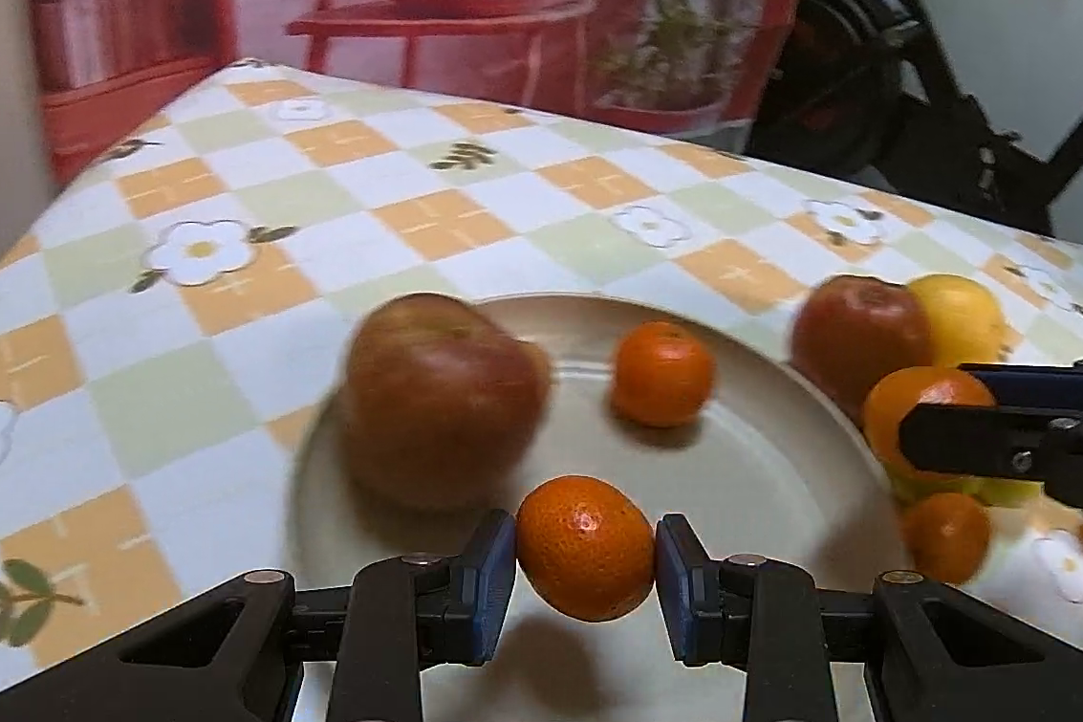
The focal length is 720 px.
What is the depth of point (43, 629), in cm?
16.0
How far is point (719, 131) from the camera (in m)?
1.337
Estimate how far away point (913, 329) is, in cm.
27.4
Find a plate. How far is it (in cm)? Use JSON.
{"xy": [773, 474], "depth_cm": 26.2}
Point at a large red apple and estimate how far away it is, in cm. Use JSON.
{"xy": [444, 397], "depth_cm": 19.1}
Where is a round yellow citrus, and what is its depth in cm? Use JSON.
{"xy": [969, 332], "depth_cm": 30.1}
